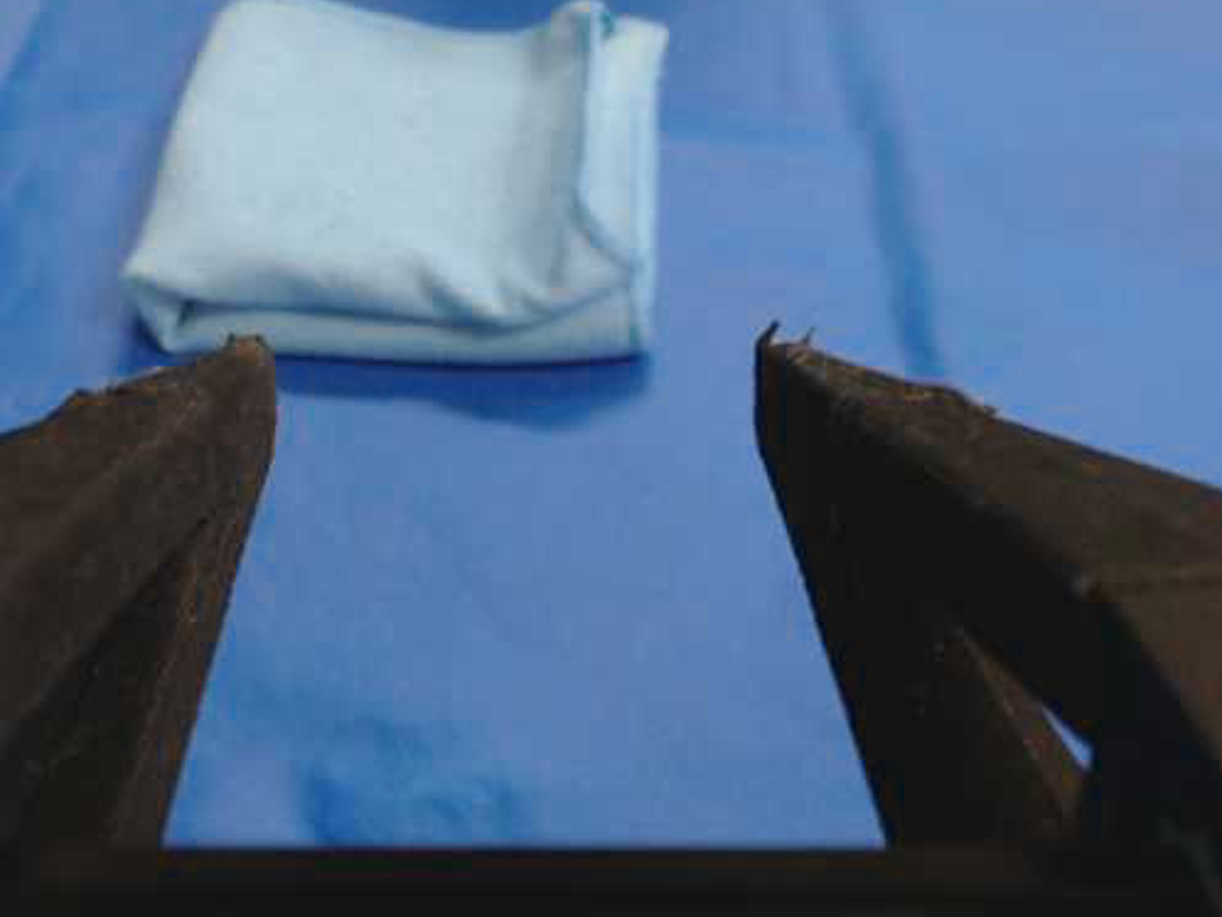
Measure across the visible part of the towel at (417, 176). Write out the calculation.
Real size ~ 14.1 cm
Edges: (162, 166), (654, 186)
Size in pixels = sqrt((654 - 162)**2 + (186 - 166)**2) = 492 px
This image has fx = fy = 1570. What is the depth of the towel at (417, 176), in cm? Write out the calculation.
Distance = focal length * real size / size in pixels = 1570 * 14.1 / 492 = 45.0 cm
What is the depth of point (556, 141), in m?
0.47
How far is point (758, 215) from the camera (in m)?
0.47
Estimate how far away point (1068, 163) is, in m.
0.49
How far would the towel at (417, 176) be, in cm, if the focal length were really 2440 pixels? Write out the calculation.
Distance = focal length * real size / size in pixels = 2440 * 14.1 / 492 = 69.9 cm
